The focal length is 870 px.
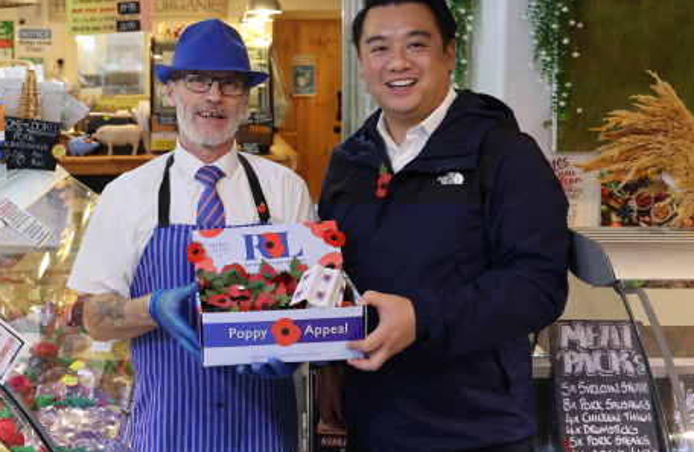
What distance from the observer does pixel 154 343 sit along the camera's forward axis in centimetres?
196

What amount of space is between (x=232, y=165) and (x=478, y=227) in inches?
24.1

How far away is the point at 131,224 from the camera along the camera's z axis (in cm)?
197

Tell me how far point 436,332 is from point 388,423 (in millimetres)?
348

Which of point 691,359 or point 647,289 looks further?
point 691,359

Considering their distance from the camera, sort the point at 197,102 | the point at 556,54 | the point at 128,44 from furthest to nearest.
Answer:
the point at 128,44 > the point at 556,54 > the point at 197,102

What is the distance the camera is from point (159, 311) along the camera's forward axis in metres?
1.75

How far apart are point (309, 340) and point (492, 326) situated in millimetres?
387

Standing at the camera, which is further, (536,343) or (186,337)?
(536,343)

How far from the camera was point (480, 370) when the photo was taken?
1887 mm

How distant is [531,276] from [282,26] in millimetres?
11779

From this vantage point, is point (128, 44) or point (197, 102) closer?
point (197, 102)

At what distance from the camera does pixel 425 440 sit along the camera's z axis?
1872mm

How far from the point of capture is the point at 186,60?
1.96 metres

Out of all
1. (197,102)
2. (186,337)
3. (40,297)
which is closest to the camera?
(186,337)

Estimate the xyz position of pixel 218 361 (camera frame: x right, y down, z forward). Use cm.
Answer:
(-23, 24, 152)

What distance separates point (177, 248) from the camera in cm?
195

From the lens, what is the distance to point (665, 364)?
1748 millimetres

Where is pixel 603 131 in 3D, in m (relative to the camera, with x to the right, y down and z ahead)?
(0.63, -0.23, 2.17)

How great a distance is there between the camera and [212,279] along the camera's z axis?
1.62 meters

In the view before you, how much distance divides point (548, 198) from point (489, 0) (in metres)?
2.97

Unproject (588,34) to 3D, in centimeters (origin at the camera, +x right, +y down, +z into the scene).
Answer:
(116, -92, 426)

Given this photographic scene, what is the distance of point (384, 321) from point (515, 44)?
302cm
